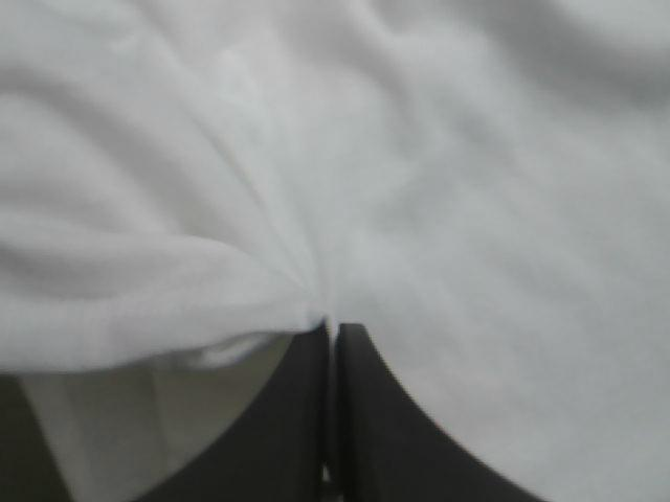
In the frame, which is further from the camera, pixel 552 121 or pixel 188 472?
pixel 552 121

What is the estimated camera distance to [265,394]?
0.09 metres

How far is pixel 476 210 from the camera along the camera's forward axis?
17.0 centimetres

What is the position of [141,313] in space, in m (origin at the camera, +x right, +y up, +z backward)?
(-0.053, -0.025, -0.147)

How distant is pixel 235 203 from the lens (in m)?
0.15

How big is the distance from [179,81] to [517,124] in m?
0.11

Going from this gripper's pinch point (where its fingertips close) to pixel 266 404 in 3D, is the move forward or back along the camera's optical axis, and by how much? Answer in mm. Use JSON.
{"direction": "back", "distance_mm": 38}

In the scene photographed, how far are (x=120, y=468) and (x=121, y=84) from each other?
113 mm

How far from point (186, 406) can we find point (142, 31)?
11.1cm

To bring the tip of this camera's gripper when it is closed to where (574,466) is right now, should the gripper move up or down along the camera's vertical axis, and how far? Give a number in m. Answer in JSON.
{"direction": "down", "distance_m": 0.053}

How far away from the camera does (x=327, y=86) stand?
0.16 metres

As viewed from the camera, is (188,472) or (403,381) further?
(403,381)

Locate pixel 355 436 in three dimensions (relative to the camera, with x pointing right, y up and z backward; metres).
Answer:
(0.004, -0.030, -0.074)

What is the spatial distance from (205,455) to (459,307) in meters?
0.12

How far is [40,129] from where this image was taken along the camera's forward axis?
148 millimetres

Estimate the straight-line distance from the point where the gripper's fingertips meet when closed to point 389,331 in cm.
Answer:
4.8

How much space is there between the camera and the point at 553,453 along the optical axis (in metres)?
0.18

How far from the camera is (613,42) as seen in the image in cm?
16.9

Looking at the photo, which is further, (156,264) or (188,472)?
(156,264)

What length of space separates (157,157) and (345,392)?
0.09 m

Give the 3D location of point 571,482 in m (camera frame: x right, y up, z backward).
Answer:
(0.084, -0.090, -0.183)

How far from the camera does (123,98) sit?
0.15 meters

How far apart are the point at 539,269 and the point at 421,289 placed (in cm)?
4.2

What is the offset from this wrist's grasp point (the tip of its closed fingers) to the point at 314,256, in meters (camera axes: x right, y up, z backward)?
(-0.007, 0.022, -0.041)

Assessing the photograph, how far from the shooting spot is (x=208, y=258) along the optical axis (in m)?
0.15
